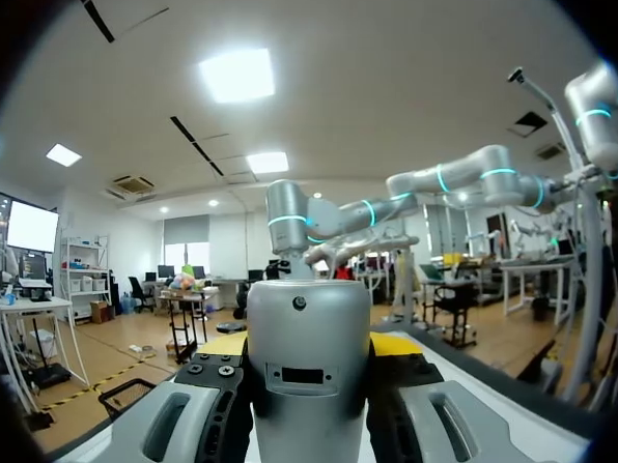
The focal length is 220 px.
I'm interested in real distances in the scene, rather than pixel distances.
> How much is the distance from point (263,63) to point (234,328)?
2.39m
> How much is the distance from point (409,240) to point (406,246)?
0.06m
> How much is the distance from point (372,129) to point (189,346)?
3.44m
